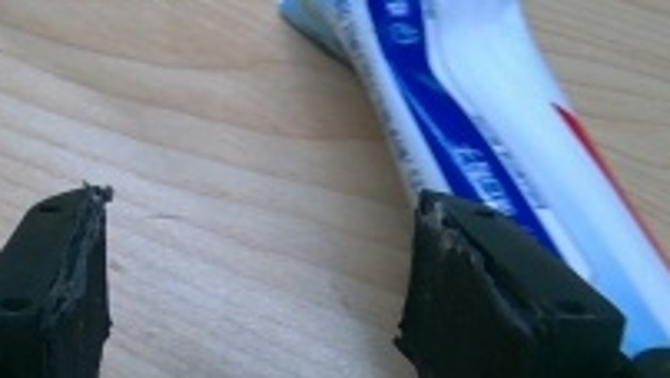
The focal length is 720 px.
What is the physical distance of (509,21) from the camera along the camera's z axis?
0.166 m

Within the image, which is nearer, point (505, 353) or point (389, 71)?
point (505, 353)

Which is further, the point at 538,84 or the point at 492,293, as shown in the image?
the point at 538,84

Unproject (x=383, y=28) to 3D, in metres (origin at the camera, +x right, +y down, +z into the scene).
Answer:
(0.008, -0.031, 0.143)

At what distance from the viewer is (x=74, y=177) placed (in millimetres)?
155

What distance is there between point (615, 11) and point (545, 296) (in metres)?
0.156

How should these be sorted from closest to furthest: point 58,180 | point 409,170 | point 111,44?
point 409,170 < point 58,180 < point 111,44

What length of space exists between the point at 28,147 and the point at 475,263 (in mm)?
112

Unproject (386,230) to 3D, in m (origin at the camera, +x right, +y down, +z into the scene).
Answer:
(0.010, 0.009, 0.160)

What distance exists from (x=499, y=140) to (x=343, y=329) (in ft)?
0.152

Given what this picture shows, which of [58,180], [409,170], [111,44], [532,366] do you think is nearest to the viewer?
[532,366]

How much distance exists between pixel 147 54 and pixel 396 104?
75mm

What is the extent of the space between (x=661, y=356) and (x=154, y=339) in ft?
0.297

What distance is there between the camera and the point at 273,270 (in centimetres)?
14.9

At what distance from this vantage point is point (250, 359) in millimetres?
137

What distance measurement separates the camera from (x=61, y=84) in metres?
0.169

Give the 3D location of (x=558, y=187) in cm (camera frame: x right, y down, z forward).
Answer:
(3.6, 0.0, 12.9)

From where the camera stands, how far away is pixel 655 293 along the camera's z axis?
104mm

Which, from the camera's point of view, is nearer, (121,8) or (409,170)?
(409,170)

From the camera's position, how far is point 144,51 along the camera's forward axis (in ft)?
0.588

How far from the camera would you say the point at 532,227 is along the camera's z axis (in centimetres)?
10.3

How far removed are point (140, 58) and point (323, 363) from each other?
0.090 m

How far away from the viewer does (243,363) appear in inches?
5.37
